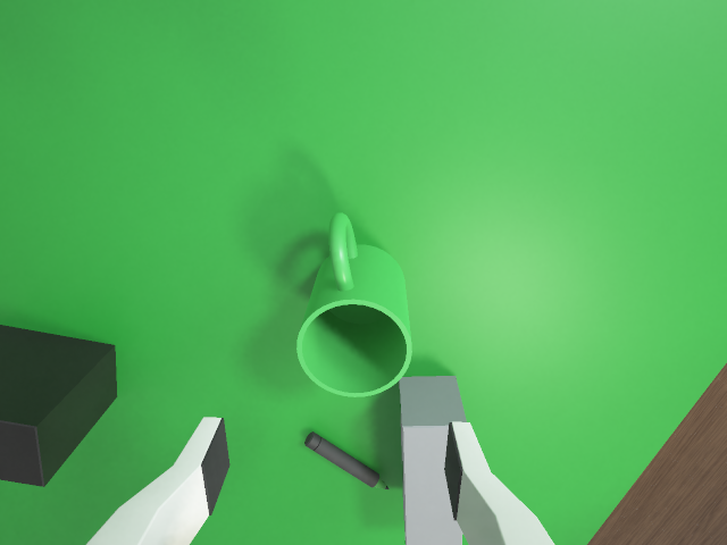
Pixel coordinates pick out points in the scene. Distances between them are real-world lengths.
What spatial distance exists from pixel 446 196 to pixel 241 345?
19.7 centimetres

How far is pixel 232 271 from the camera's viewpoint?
34.0cm

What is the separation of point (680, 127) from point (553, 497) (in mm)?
328

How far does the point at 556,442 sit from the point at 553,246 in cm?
18.2

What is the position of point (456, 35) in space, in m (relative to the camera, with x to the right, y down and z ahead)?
(0.055, -0.141, 0.272)

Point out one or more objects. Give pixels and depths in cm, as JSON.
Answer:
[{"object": "marker", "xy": [344, 460], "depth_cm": 39.7}, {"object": "mug", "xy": [356, 333], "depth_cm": 33.7}, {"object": "block", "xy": [427, 458], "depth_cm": 33.0}, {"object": "box", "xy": [49, 400], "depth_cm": 30.6}]

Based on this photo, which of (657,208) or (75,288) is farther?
(75,288)

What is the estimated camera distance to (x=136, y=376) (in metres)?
0.383

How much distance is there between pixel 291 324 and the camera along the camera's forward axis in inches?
14.04

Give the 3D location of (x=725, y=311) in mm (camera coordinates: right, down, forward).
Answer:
(267, 29, 339)

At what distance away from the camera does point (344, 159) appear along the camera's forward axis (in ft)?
0.996

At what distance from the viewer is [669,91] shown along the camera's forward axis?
280 mm

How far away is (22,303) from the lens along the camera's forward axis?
14.09 inches

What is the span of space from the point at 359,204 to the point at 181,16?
0.512 ft

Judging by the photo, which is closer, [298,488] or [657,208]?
[657,208]

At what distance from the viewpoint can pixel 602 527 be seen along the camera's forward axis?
5.402 ft

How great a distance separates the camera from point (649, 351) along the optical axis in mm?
355

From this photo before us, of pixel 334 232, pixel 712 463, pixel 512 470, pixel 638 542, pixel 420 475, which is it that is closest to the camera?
pixel 334 232
